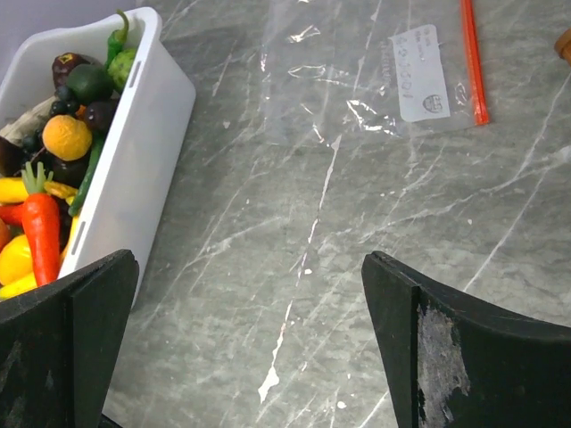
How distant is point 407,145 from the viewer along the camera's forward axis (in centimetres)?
45.4

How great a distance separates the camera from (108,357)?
0.120m

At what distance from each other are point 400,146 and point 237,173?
8.49 inches

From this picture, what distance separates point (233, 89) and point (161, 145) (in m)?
0.147

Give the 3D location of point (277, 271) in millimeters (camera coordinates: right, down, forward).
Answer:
(-11, 69, 466)

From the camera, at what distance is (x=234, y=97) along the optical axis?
584mm

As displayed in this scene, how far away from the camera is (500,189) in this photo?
0.401 m

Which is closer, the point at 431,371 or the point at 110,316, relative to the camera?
the point at 431,371

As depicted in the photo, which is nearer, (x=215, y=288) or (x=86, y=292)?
(x=86, y=292)

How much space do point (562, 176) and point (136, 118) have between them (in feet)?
1.533

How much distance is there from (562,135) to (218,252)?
1.316 ft

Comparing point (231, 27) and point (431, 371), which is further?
point (231, 27)

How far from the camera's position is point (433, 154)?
44.0 centimetres

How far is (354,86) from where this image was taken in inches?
20.00

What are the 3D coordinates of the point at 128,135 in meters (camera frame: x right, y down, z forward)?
(-0.191, -0.094, 0.456)

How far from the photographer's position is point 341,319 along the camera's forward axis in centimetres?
42.0

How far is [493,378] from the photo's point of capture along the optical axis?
68 millimetres
